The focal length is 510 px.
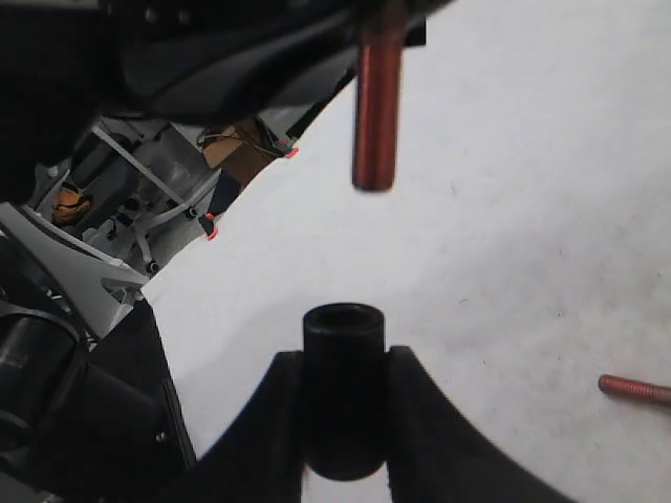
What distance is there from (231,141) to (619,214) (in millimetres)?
2058

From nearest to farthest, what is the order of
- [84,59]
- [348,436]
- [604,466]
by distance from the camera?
[348,436] < [84,59] < [604,466]

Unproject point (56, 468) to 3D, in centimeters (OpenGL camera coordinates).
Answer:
(-22.1, -18.7, -40.3)

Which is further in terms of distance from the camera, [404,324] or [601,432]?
[404,324]

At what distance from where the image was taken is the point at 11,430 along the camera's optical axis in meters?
0.374

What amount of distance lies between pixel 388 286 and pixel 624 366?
17.5 cm

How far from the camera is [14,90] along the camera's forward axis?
15.9cm

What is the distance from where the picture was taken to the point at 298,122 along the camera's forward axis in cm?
226.6

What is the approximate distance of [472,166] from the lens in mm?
431

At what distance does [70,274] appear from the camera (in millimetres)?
1130

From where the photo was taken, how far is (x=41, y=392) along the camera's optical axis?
1.299ft

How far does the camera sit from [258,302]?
0.489 m

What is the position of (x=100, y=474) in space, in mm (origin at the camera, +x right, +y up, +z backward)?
(-195, -199, -421)

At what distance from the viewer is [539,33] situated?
0.497 m

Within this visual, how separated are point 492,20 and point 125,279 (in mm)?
1053

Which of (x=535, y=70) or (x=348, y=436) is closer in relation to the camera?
(x=348, y=436)

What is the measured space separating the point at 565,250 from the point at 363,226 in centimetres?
18.7
